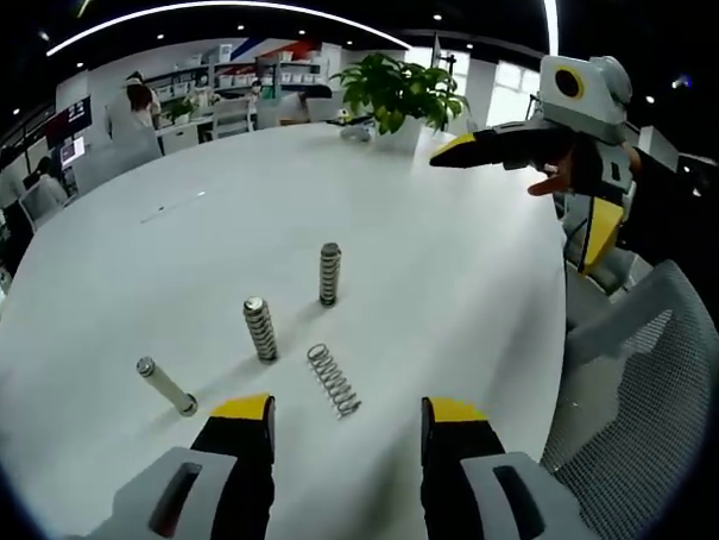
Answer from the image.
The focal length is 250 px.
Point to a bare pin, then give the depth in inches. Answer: (164, 385), 3.9in
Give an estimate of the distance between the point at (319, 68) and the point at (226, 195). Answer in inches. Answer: 261.2in
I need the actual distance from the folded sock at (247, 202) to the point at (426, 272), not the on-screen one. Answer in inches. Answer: I don't see the folded sock anywhere in the frame.
